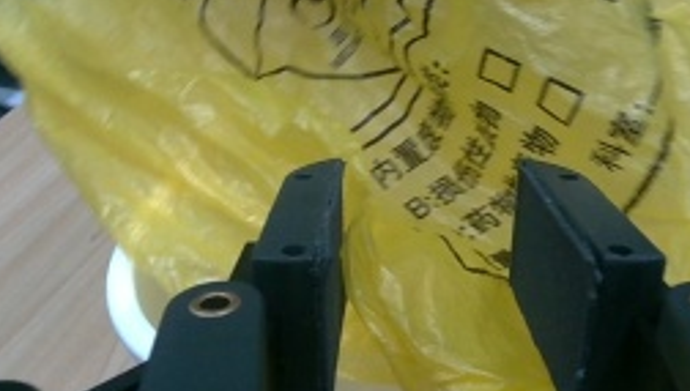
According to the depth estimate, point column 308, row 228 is 3 in from the camera.
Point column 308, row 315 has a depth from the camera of 3 in.
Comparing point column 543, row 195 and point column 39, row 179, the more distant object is point column 39, row 179.
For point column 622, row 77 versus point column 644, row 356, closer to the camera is point column 644, row 356.
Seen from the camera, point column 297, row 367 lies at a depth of 3 in.
